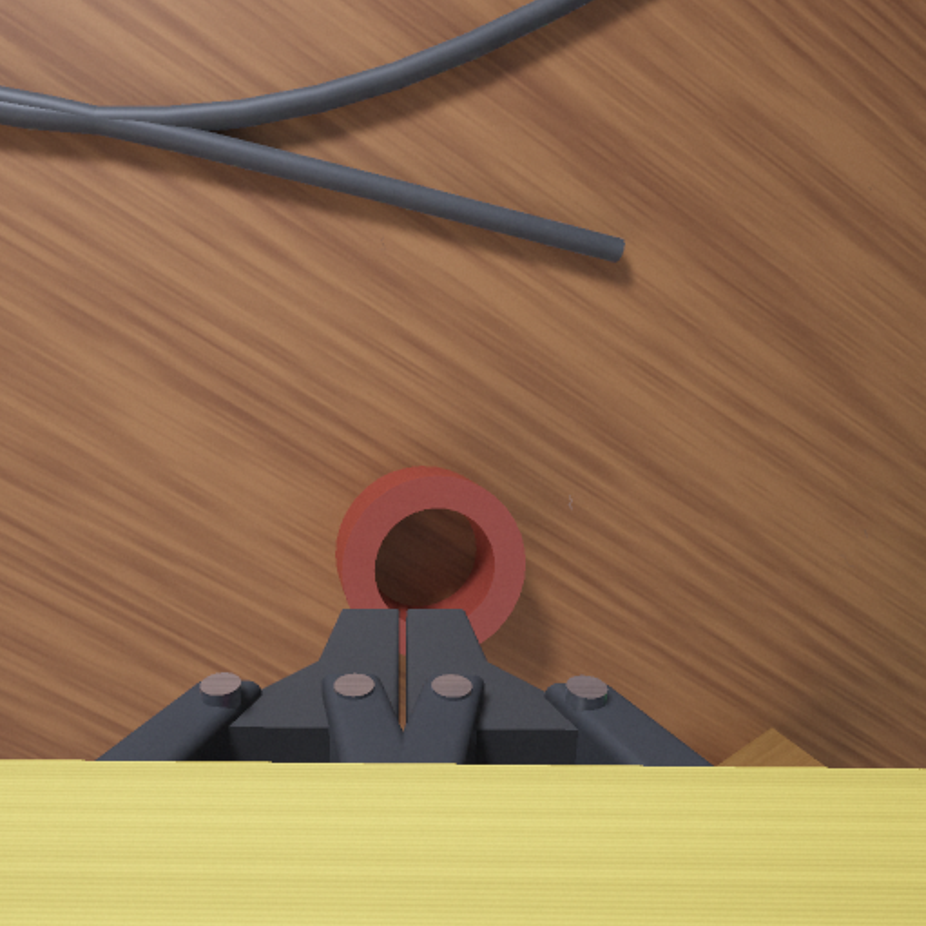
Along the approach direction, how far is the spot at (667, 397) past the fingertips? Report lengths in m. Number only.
0.129
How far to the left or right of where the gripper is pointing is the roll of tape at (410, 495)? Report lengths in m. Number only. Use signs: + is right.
0.002
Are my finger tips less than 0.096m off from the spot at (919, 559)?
No
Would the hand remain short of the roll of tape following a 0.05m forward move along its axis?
Yes
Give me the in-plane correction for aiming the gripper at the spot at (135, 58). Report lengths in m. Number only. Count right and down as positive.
[-0.068, -0.096]
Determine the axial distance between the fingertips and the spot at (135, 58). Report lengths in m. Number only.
0.119
